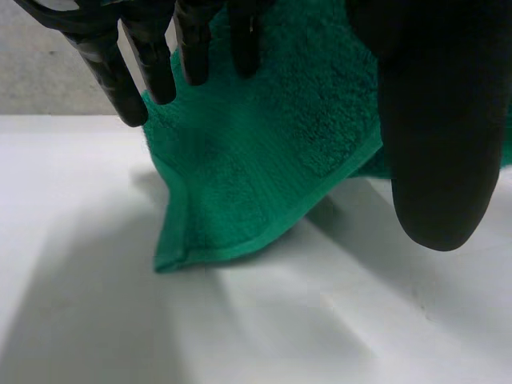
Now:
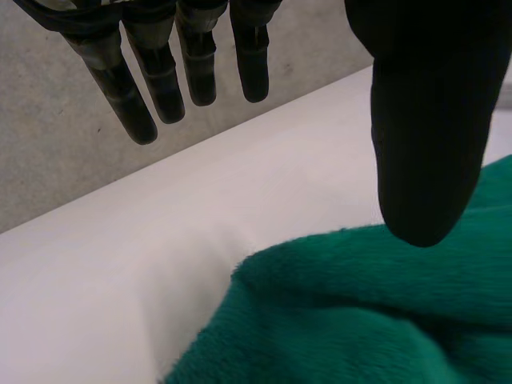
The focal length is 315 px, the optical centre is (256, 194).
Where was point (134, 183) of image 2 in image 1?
[65, 123]
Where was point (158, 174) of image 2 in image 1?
[97, 124]
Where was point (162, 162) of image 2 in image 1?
[109, 116]
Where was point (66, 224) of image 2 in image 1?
out of view
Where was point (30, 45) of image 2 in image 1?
out of view
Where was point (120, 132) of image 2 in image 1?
[76, 66]
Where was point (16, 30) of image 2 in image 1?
out of view
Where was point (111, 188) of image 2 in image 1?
[38, 118]
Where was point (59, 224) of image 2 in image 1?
out of view
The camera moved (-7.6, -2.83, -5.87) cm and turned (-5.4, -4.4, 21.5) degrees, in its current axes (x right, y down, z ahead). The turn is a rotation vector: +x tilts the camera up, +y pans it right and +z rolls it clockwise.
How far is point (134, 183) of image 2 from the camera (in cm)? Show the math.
Match in image 1: (65, 123)
Lens distortion: small
With the camera's turn undone = (65, 123) rotated by (5.4, 4.4, -21.5) degrees = (76, 165)
Parallax in x = 76 - 134 = -58 px
Pixels from centre = 76 - 256 = -180 px
Depth = (focal length * move right - pixels from centre * move ahead) / parallax = (315 * (-7.6) - (-180) * (-5.87)) / (-58) = (-2394 - 1056.6) / (-58) = -3450.6 / (-58) = 59.5 cm
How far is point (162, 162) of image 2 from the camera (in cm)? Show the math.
Match in image 1: (109, 116)
Lens distortion: small
With the camera's turn undone = (109, 116) rotated by (5.4, 4.4, -21.5) degrees = (111, 142)
Parallax in x = 111 - 162 = -51 px
Pixels from centre = 111 - 256 = -145 px
Depth = (focal length * move right - pixels from centre * move ahead) / parallax = (315 * (-7.6) - (-145) * (-5.87)) / (-51) = (-2394 - 851.15) / (-51) = -3245.15 / (-51) = 63.6 cm
